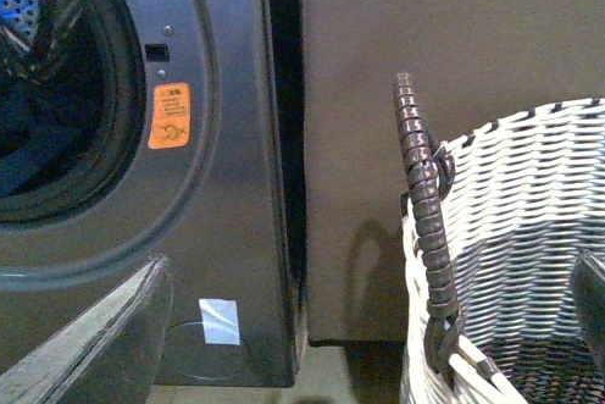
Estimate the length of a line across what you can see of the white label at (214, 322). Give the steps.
Real span ≈ 3.9 cm
Edges: (202, 324), (236, 320)
Apparent span = √((236 - 202)² + (324 - 320)²) = 34 px
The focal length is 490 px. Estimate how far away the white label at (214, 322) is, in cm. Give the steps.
Distance = focal length × real span / apparent span = 490 × 3.9 / 34 = 56.2 cm
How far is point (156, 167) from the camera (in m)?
0.444
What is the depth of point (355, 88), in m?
0.415
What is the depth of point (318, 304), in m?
0.560
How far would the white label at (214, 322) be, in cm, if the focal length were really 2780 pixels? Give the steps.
Distance = focal length × real span / apparent span = 2780 × 3.9 / 34 = 318.9 cm
